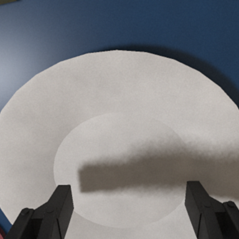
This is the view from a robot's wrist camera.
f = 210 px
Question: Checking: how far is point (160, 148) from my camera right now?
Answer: 6.2 inches

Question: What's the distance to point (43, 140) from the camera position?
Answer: 6.1 inches

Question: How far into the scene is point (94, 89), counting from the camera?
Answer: 5.3 inches

